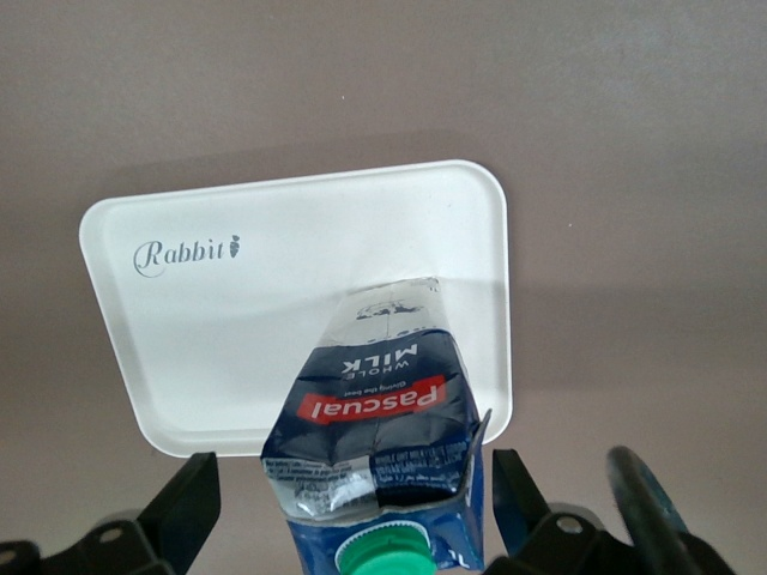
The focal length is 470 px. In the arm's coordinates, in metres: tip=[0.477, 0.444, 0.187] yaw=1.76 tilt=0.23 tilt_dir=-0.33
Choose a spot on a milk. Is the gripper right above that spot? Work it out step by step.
Milk: pixel (378, 424)
Going straight down, the gripper lands at: (355, 458)
Offset right in the image ~ 0.009 m
Offset up in the image ~ 0.014 m
Image right, in the arm's axes = (cos(yaw), sin(yaw)) = (cos(1.76), sin(1.76)) = (-0.188, 0.982)
Image up, in the arm's axes = (-sin(yaw), cos(yaw)) = (-0.982, -0.188)
Move = offset right * image right + offset up * image up = 0.009 * (-0.188, 0.982) + 0.014 * (-0.982, -0.188) = (-0.015, 0.006) m
Target = tip + move = (0.477, 0.444) + (-0.015, 0.006) = (0.462, 0.450) m
Distance to move = sqrt((-0.015)**2 + 0.006**2) = 0.016 m
Lined up (within 0.02 m)? 0.016 < 0.02, so yes
